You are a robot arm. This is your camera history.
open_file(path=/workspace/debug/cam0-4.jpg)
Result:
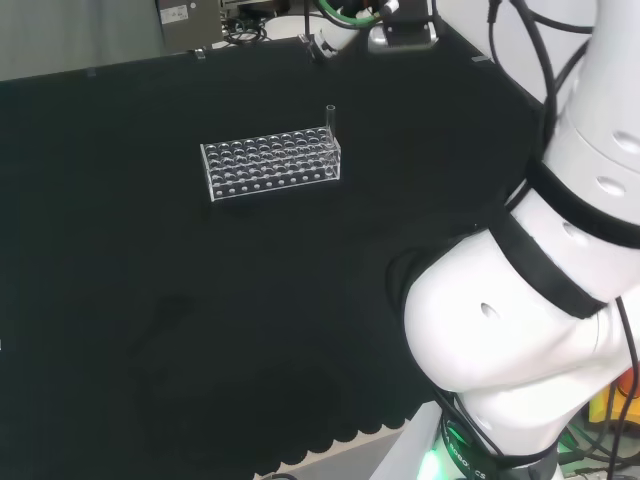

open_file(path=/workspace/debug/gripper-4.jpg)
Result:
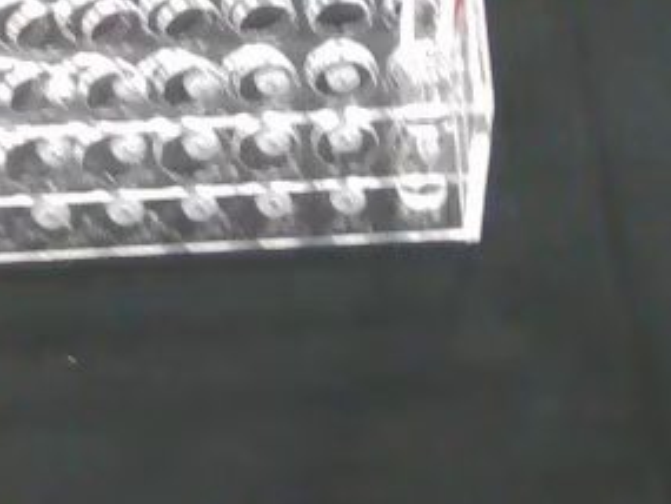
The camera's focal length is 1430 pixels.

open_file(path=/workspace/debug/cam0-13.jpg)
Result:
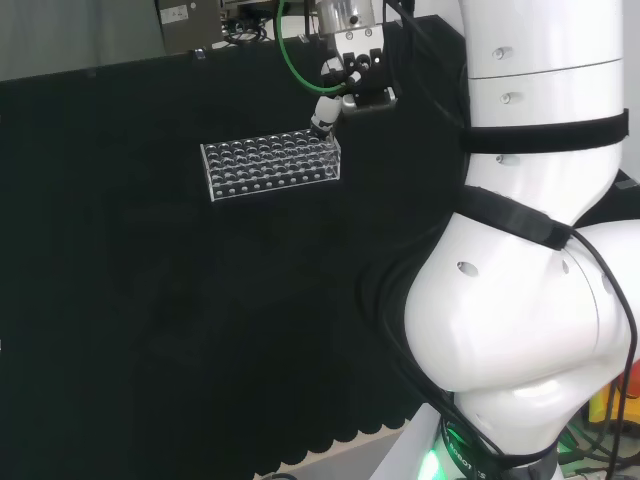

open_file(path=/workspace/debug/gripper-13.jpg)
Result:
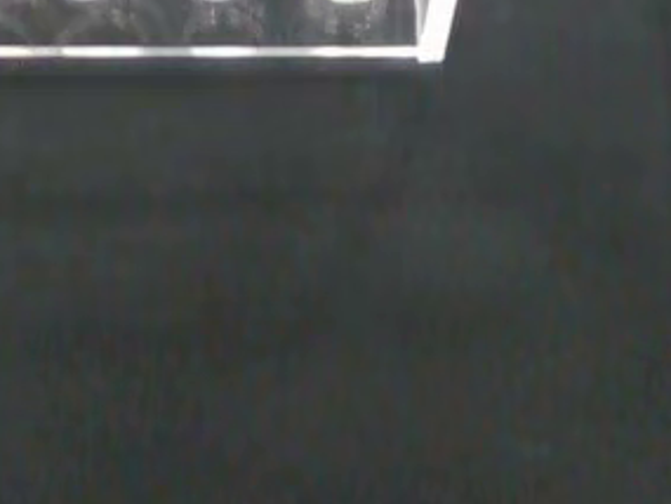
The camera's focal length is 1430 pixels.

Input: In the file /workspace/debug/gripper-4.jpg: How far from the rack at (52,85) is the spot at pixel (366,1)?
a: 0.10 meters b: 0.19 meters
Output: a
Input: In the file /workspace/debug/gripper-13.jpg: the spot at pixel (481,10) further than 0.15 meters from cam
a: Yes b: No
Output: a
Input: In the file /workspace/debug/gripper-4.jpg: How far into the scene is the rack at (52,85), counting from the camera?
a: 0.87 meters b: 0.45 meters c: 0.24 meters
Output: b
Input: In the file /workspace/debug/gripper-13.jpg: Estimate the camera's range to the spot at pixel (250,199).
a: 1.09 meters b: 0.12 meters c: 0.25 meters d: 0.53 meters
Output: c
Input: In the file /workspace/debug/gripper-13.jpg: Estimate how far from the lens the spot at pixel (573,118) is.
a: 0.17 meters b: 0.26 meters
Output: b
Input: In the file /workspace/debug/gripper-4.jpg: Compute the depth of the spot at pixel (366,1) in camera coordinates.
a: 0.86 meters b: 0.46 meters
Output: b
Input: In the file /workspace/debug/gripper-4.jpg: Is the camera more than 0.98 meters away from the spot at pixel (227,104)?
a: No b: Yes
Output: a
